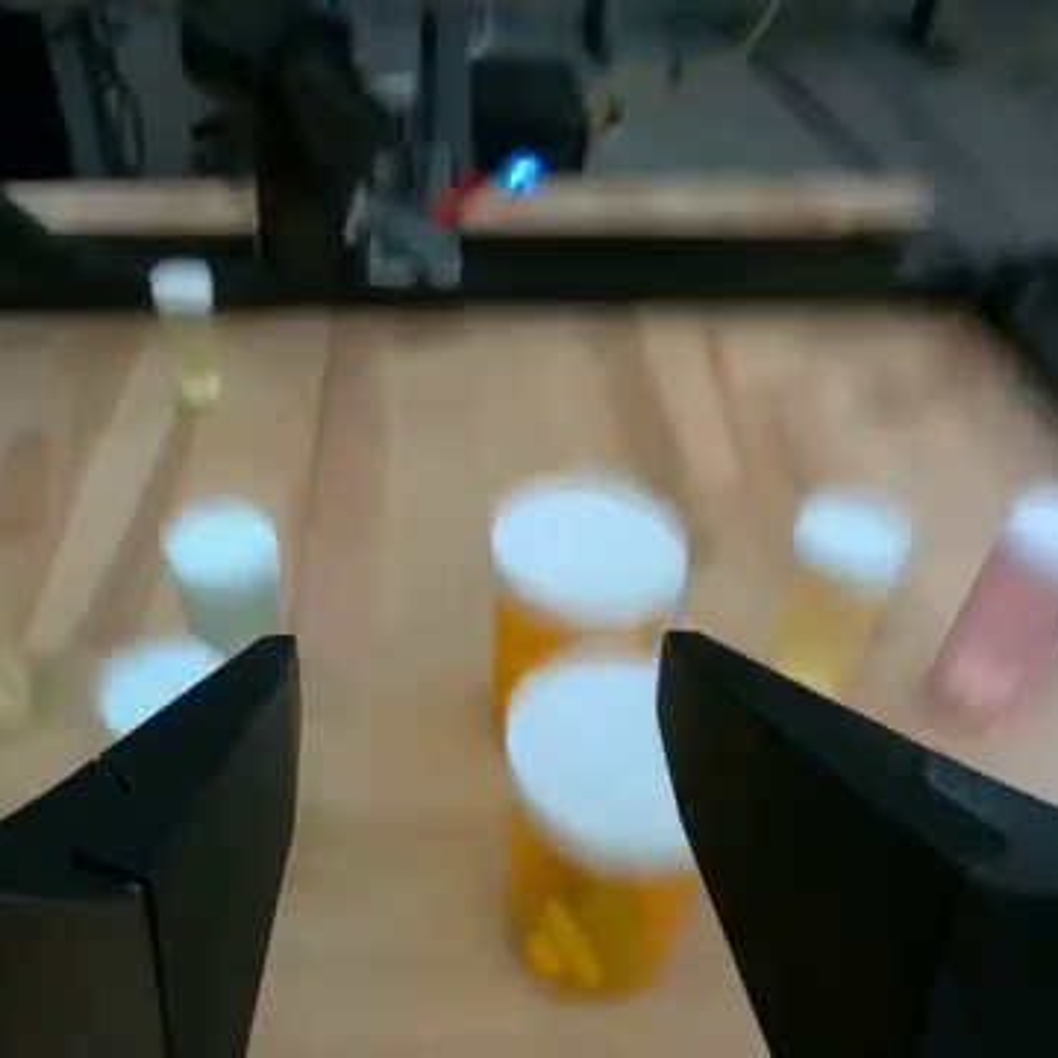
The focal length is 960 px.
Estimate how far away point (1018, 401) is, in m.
0.45
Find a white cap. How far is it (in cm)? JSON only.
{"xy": [589, 774], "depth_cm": 16.9}
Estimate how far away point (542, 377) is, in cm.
47.5
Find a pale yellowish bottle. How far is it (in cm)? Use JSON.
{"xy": [177, 277], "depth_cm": 42.8}
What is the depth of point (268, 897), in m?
0.09
